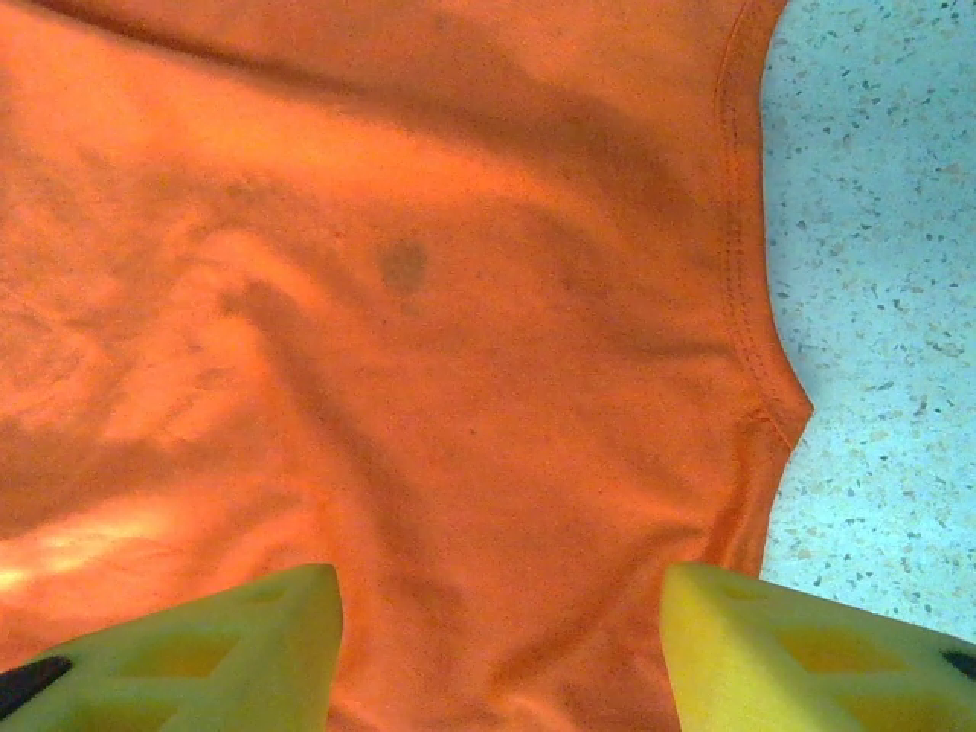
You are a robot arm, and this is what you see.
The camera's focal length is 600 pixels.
Q: The gripper must shift which way to line up with the orange cloth seen at (382, 305), left or right?
A: left
Q: Question for the scene: gripper goes 0.1 m ahead in its facing direction — is the orange cloth seen at (382, 305) still beyond it? (yes/no)
A: yes
